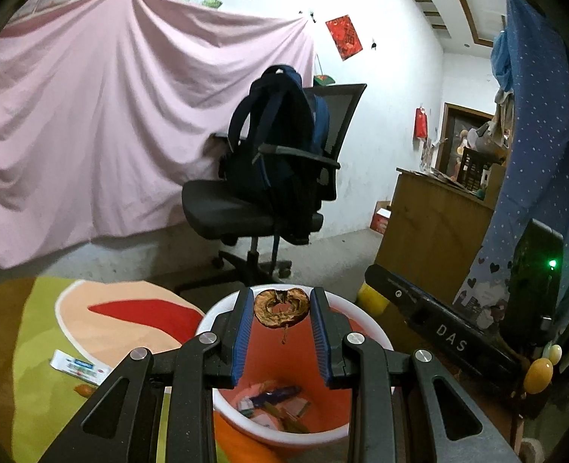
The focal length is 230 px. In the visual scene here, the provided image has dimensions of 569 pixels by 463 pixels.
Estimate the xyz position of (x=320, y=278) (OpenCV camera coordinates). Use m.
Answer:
(0.215, 0.277, 1.336)

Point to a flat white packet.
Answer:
(78,366)

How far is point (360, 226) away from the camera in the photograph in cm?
222.5

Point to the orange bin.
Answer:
(369, 330)

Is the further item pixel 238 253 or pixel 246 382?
pixel 238 253

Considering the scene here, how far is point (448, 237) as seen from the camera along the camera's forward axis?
64.1 cm

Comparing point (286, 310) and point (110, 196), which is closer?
point (286, 310)

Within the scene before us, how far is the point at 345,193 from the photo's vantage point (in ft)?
6.038

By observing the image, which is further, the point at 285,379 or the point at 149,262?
the point at 149,262

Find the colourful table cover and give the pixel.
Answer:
[33, 358]

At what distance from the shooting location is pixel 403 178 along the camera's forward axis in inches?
30.11

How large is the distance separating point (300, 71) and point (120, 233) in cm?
121.5

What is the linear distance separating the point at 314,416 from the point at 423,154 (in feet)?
10.940

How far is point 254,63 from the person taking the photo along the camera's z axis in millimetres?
903

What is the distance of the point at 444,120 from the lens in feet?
9.091

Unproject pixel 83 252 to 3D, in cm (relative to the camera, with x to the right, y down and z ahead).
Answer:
(-91.6, 9.2, 75.7)

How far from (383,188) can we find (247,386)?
2.298 m

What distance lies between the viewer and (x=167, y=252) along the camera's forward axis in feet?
3.456

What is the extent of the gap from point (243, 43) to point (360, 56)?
3.426ft

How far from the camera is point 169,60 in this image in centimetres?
67.6

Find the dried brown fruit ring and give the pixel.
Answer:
[281, 307]
